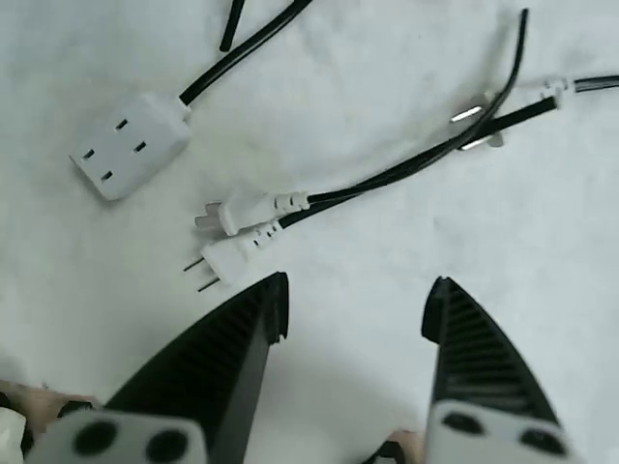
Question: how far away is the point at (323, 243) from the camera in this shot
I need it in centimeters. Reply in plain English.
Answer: I'd say 21.3 centimetres.

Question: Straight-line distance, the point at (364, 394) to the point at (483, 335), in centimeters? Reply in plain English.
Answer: It comes to 14.0 centimetres.

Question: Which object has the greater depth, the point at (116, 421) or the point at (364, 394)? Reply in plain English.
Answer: Probably the point at (364, 394).

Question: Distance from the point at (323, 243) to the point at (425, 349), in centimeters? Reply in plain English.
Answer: It's about 7.2 centimetres.

